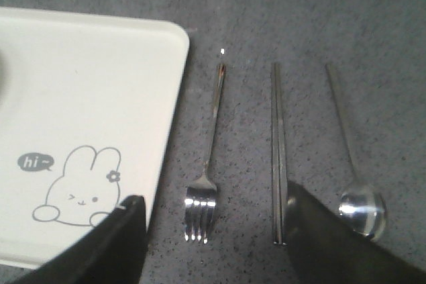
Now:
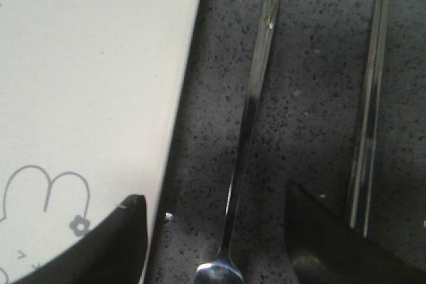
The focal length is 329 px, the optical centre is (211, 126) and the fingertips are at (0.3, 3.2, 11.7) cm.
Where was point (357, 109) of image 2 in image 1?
[271, 109]
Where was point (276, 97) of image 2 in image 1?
[228, 106]
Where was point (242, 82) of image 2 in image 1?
[209, 100]
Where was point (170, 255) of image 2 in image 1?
[170, 190]
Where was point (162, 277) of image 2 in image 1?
[165, 204]
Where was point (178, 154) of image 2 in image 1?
[174, 136]
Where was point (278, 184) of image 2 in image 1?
[233, 147]
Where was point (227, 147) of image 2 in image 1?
[203, 130]
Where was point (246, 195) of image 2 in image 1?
[216, 154]
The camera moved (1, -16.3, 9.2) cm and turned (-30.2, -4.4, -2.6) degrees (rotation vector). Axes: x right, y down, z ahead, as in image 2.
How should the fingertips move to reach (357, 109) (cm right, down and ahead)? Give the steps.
Same point in image 1: (271, 109)
Lens distortion: small
Without the rotation = (271, 109) rotated by (30.2, 4.4, 2.6) degrees = (318, -87)
Disparity in y = -87 - 109 = -196 px
Pixels from centre = -87 - 126 = -213 px
Depth = (focal length · move down - pixels from centre · move ahead) / disparity = (329 · (-16.3) - (-213) · 9.2) / (-196) = (-5362.7 - (-1959.6)) / (-196) = -3403.1 / (-196) = 17.4 cm
Right of the camera = (x - centre x) · depth / focal length = (357 - 211) · 17.4 / 329 = 7.7 cm
Down from the camera = (y - centre y) · depth / focal length = (109 - 126) · 17.4 / 329 = -0.9 cm
From the fingertips = (right, down, depth) - fingertips = (7.7, -0.9, 17.4) - (0.3, 3.2, 11.7) = (7.4, -4.1, 5.7) cm
Would the fingertips close on that exact spot? no
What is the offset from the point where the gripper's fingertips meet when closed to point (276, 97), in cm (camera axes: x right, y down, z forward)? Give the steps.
Same point in image 1: (228, 106)
Lens distortion: small
Without the rotation = (228, 106) rotated by (30.2, 4.4, 2.6) degrees = (266, -93)
Disparity in y = -93 - 97 = -190 px
Pixels from centre = -93 - 126 = -219 px
Depth = (focal length · move down - pixels from centre · move ahead) / disparity = (329 · (-16.3) - (-219) · 9.2) / (-190) = (-5362.7 - (-2014.8)) / (-190) = -3347.9 / (-190) = 17.6 cm
Right of the camera = (x - centre x) · depth / focal length = (276 - 211) · 17.6 / 329 = 3.5 cm
Down from the camera = (y - centre y) · depth / focal length = (97 - 126) · 17.6 / 329 = -1.6 cm
From the fingertips = (right, down, depth) - fingertips = (3.5, -1.6, 17.6) - (0.3, 3.2, 11.7) = (3.2, -4.8, 5.9) cm
Would the fingertips close on that exact spot? no
